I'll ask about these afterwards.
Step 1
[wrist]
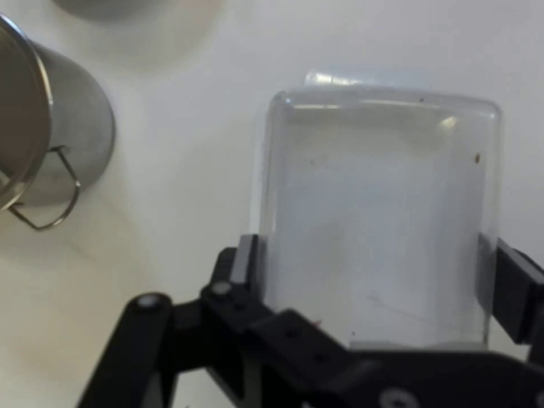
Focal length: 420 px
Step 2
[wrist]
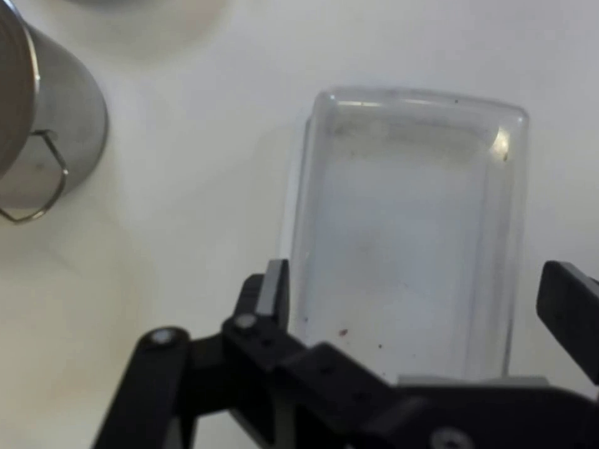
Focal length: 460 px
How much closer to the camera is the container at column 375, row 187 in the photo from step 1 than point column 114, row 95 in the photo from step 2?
0.035 metres.
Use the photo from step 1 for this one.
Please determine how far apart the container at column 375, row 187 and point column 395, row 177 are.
Approximately 0.011 metres.
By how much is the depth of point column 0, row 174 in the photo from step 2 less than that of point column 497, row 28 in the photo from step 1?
0.035 metres.
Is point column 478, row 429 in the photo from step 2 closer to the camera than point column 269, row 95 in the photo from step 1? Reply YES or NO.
YES.
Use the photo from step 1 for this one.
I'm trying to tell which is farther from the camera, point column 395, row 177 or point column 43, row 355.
Point column 43, row 355.
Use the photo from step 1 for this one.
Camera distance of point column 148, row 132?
Approximately 0.241 metres.
